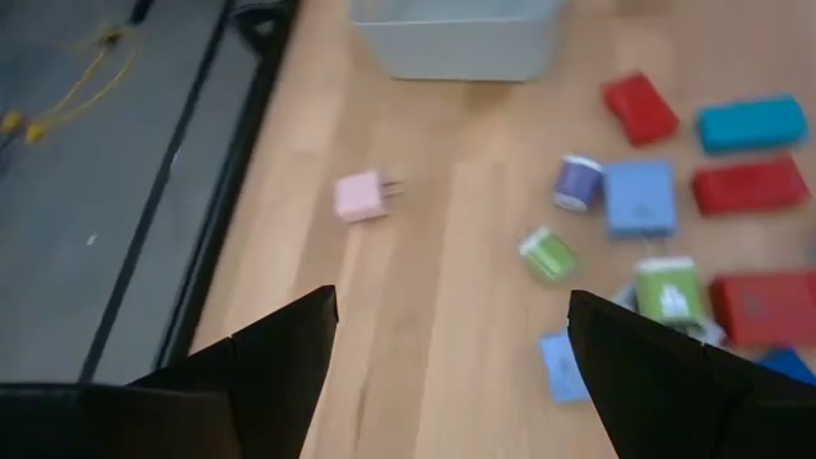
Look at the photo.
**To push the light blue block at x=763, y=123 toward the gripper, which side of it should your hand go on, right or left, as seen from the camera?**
right

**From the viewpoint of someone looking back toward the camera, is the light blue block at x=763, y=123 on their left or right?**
left

